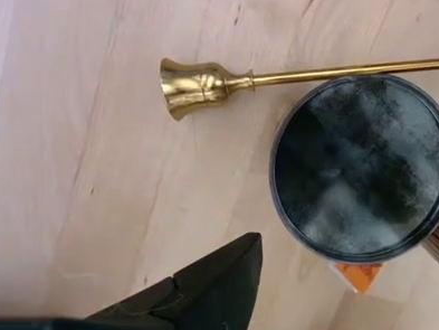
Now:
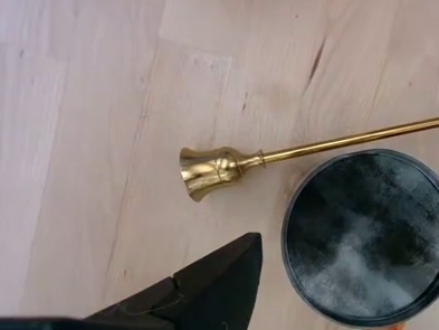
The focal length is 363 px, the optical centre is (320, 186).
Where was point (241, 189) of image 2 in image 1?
[227, 112]
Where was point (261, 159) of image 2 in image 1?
[251, 81]
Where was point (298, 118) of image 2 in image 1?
[295, 41]
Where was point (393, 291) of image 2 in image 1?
[380, 229]
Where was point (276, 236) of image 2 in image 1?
[259, 167]
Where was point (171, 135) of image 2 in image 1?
[151, 42]
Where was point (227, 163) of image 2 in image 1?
[213, 81]
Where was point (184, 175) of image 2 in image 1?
[165, 88]
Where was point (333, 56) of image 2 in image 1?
out of view
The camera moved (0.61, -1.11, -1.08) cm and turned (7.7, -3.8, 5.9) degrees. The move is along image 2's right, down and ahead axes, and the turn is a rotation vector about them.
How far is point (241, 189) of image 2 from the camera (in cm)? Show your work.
Match in image 1: (227, 112)
Lens distortion: small
Without the rotation = (227, 112) rotated by (-7.7, 3.8, -5.9) degrees = (249, 171)
Parallax in y = 171 - 189 = -18 px
Pixels from centre = 171 - 186 = -15 px
Depth = (focal length × move down - pixels from centre × move ahead) / parallax = (363 × (-1.11) - (-15) × (-1.08)) / (-18) = (-402.93 - 16.2) / (-18) = -419.13 / (-18) = 23.3 cm
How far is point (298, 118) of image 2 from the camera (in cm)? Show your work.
Match in image 1: (295, 41)
Lens distortion: small
Without the rotation = (295, 41) rotated by (-7.7, 3.8, -5.9) degrees = (308, 97)
Parallax in y = 97 - 118 = -21 px
Pixels from centre = 97 - 186 = -89 px
Depth = (focal length × move down - pixels from centre × move ahead) / parallax = (363 × (-1.11) - (-89) × (-1.08)) / (-21) = (-402.93 - 96.12) / (-21) = -499.05 / (-21) = 23.8 cm
